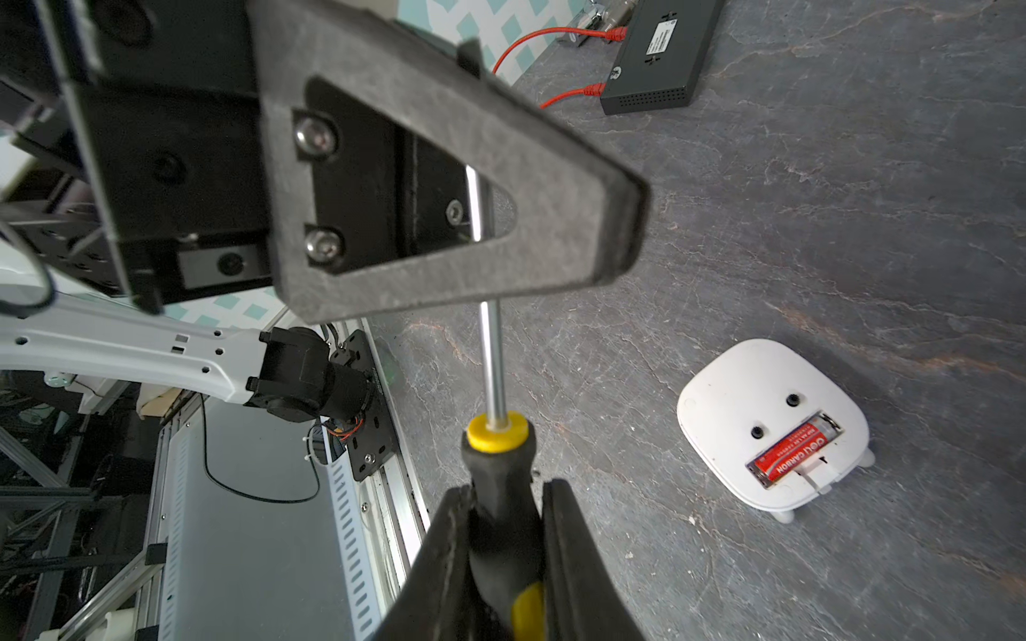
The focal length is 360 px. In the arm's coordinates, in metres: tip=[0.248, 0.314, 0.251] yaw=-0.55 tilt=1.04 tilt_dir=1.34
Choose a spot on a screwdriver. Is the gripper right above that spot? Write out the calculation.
Screwdriver: pixel (496, 432)
Spot straight below the gripper: (654, 519)
Error right in the picture ≈ 0.009 m, ignoring height (the point only appears left of the landing spot because of the viewpoint)
Error up in the picture ≈ 0.015 m
Picture right, in the arm's axes = (cos(yaw), sin(yaw)) = (cos(-0.55), sin(-0.55)) = (0.853, -0.523)
Picture up, in the arm's axes = (-sin(yaw), cos(yaw)) = (0.523, 0.853)
Move = error right × picture right + error up × picture up = 0.009 × (0.853, -0.523) + 0.015 × (0.523, 0.853) = (0.016, 0.008) m
Goal = tip + move = (0.248, 0.314) + (0.016, 0.008) = (0.264, 0.322) m
Length of the move = √(0.016² + 0.008²) = 0.018 m
Lined up (within 0.02 m)? 0.018 < 0.02, so yes
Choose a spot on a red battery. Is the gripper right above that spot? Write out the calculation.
Red battery: pixel (794, 452)
Spot straight below the gripper: (654, 519)
Error right in the picture ≈ 0.096 m
Error up in the picture ≈ 0.034 m
Picture right, in the arm's axes = (cos(yaw), sin(yaw)) = (cos(-0.55), sin(-0.55)) = (0.853, -0.523)
Picture up, in the arm's axes = (-sin(yaw), cos(yaw)) = (0.523, 0.853)
Move = error right × picture right + error up × picture up = 0.096 × (0.853, -0.523) + 0.034 × (0.523, 0.853) = (0.100, -0.021) m
Goal = tip + move = (0.248, 0.314) + (0.100, -0.021) = (0.348, 0.293) m
Length of the move = √(0.100² + (-0.021)²) = 0.102 m
Lined up (within 0.02 m)? 0.102 ≥ 0.02, so no
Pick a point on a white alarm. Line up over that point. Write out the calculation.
White alarm: pixel (771, 427)
Spot straight below the gripper: (654, 519)
Error right in the picture ≈ 0.088 m
Error up in the picture ≈ 0.049 m
Picture right, in the arm's axes = (cos(yaw), sin(yaw)) = (cos(-0.55), sin(-0.55)) = (0.853, -0.523)
Picture up, in the arm's axes = (-sin(yaw), cos(yaw)) = (0.523, 0.853)
Move = error right × picture right + error up × picture up = 0.088 × (0.853, -0.523) + 0.049 × (0.523, 0.853) = (0.101, -0.004) m
Goal = tip + move = (0.248, 0.314) + (0.101, -0.004) = (0.349, 0.310) m
Length of the move = √(0.101² + (-0.004)²) = 0.101 m
Lined up already (within 0.02 m)? 0.101 ≥ 0.02, so no
